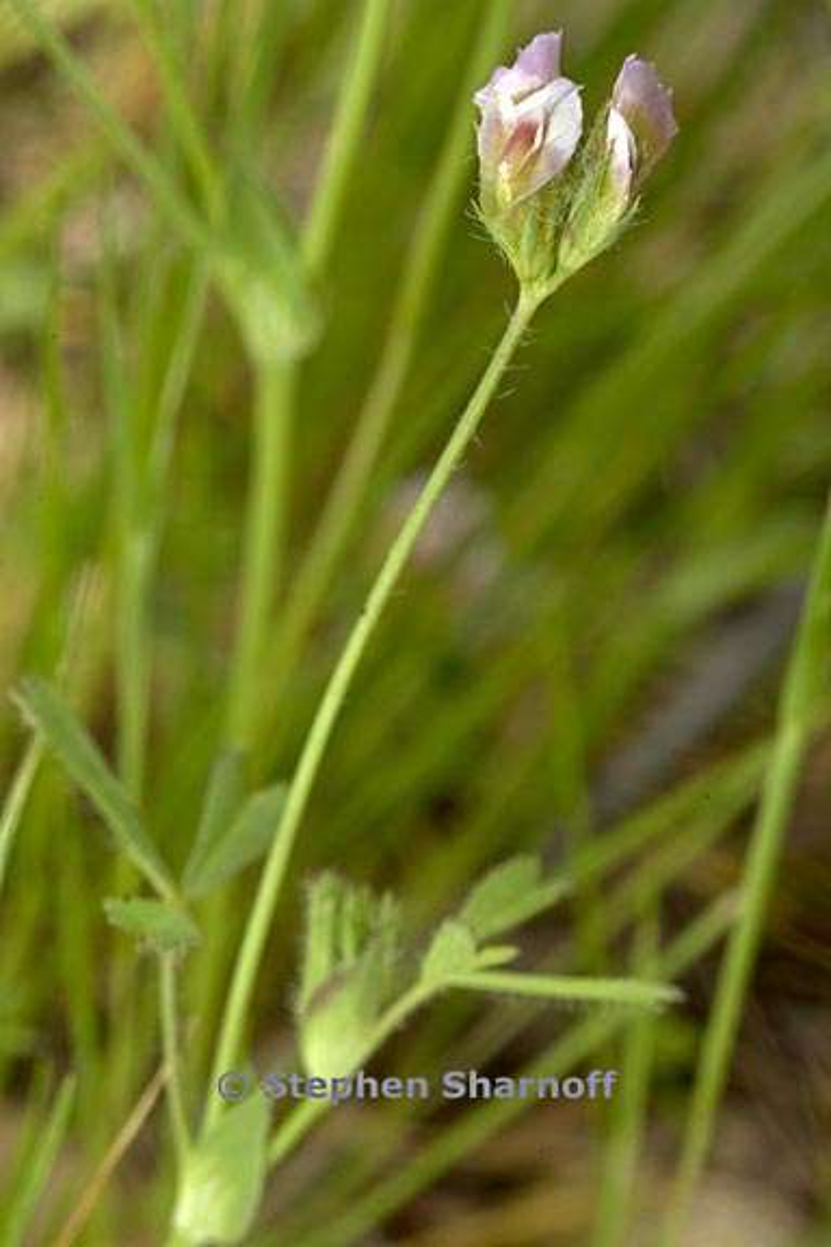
1. Need depth of the pale pink petal at (645, 109) from the camera.
around 90 mm
2. Tell me how far it is between the flower bud at (526, 154) and the green leaflet at (94, 778).
around 25 mm
3. distance from camera to the green leaflet at (94, 778)?
around 98 mm
